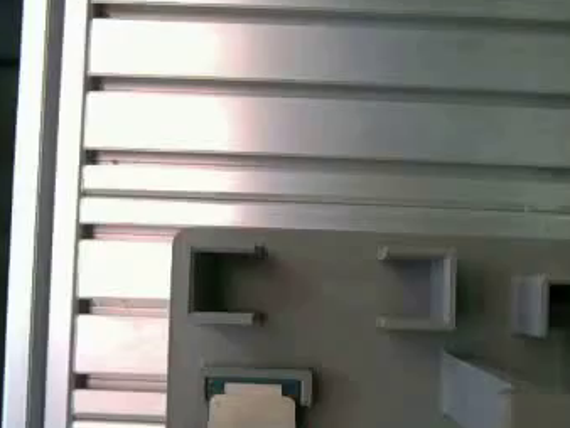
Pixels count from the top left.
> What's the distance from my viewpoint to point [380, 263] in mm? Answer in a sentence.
Point [380, 263] lies at roughly 346 millimeters from the camera.
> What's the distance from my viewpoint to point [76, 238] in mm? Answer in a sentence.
Point [76, 238] lies at roughly 363 millimeters from the camera.
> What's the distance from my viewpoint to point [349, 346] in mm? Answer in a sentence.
Point [349, 346] lies at roughly 341 millimeters from the camera.
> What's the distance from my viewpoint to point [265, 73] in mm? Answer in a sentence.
Point [265, 73] lies at roughly 367 millimeters from the camera.
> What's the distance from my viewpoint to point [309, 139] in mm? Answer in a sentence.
Point [309, 139] lies at roughly 361 millimeters from the camera.
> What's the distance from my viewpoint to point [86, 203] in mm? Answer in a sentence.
Point [86, 203] lies at roughly 366 millimeters from the camera.
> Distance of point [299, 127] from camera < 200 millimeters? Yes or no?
no
